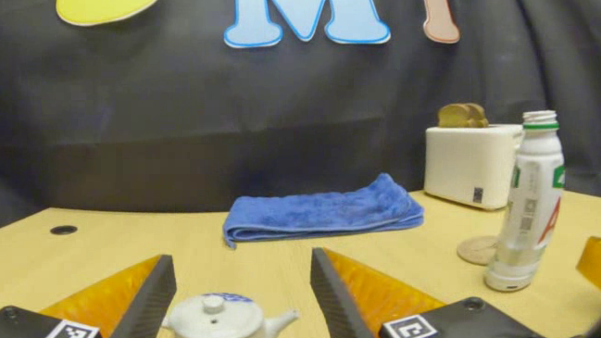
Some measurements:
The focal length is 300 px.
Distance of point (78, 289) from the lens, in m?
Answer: 0.268m
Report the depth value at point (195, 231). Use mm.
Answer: 511mm
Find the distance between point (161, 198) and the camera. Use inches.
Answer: 23.1in
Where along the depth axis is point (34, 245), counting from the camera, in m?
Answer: 0.343m
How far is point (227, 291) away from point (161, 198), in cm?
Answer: 35.4cm
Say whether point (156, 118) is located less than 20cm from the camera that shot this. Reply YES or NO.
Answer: NO
